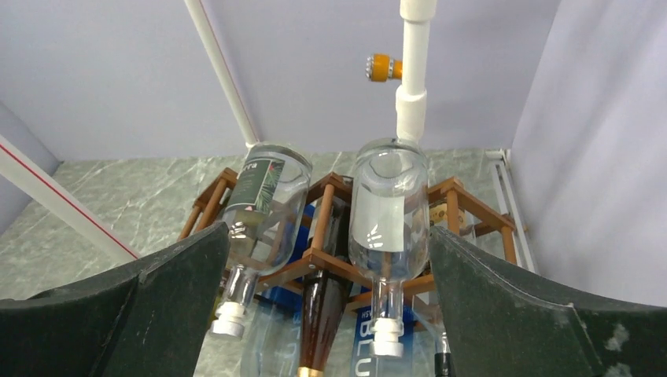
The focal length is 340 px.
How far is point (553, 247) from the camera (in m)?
0.56
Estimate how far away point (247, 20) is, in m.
0.61
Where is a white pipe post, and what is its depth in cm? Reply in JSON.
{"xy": [20, 169], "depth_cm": 32.1}
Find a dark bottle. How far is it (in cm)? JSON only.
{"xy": [327, 288], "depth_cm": 42.8}
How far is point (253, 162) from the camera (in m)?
0.43
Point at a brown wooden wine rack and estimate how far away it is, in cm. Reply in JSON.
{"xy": [329, 188], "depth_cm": 44.1}
